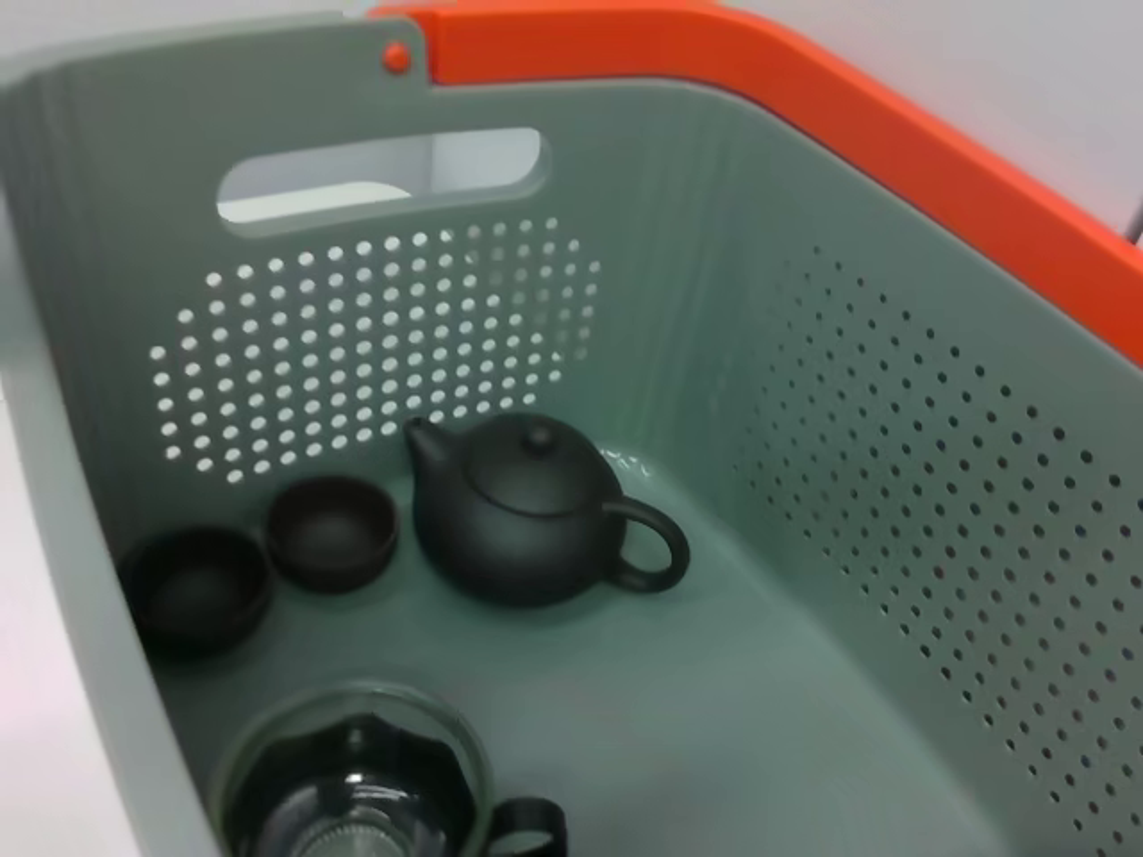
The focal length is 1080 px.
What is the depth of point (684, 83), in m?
0.386
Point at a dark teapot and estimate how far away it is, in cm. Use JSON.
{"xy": [527, 518], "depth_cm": 37.9}
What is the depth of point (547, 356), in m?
0.445
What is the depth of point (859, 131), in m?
0.351
